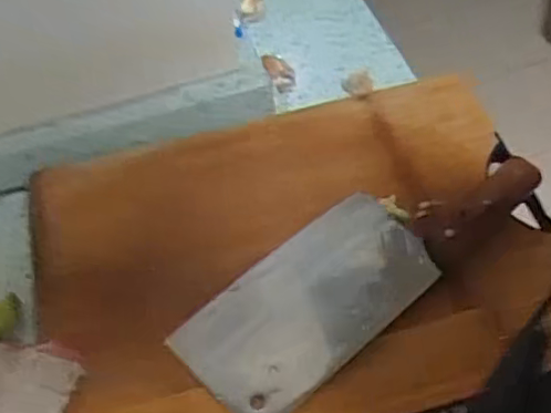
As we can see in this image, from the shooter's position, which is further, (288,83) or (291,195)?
(288,83)

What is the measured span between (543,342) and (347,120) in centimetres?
30.5

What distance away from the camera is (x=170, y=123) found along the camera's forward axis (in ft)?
1.958

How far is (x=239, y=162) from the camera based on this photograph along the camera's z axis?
568 millimetres

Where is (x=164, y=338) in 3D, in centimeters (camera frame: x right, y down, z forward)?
(-8.0, 9.5, 47.7)

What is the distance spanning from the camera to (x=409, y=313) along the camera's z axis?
0.466 m

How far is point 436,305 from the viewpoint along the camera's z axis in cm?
46.8

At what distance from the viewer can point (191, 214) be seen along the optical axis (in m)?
0.536

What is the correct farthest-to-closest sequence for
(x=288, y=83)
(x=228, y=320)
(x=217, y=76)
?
(x=288, y=83)
(x=217, y=76)
(x=228, y=320)

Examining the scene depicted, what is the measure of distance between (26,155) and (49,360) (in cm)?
20.7

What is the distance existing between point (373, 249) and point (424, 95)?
181 millimetres

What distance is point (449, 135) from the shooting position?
1.866 ft

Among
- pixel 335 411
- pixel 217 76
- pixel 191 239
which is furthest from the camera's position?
pixel 217 76

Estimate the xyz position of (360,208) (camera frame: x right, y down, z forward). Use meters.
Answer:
(0.066, 0.002, 0.513)

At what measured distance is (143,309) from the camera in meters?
0.493

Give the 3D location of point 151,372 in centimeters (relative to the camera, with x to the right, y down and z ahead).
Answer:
(-8.6, 11.5, 45.9)

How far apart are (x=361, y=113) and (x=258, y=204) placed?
13.0 cm

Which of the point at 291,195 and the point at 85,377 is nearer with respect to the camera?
the point at 85,377

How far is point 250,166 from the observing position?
564 millimetres

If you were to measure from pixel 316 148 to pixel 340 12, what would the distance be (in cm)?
20.8

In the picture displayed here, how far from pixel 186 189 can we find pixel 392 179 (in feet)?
0.552

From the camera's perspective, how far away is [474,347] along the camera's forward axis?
1.474 ft

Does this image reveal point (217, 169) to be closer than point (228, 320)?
No
